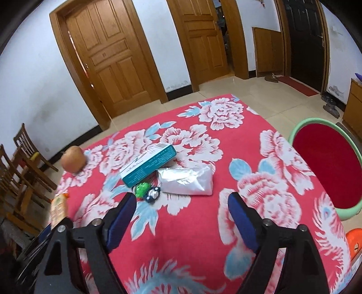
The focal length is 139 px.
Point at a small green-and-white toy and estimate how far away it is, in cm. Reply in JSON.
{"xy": [147, 191], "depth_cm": 18.4}
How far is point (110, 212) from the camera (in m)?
0.081
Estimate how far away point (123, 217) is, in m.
0.085
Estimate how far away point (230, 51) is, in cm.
166.9
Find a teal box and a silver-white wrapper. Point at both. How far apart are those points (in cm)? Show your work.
Teal box: pixel (149, 166), depth ≈ 19.2 cm
Silver-white wrapper: pixel (186, 181), depth ≈ 16.6 cm
Difference across the image ≈ 5.4 cm
Depth difference = 19.2 - 16.6 = 2.6 cm
Distance = √(difference across the image² + depth difference²) = √(5.4² + 2.6²) = 6.0 cm
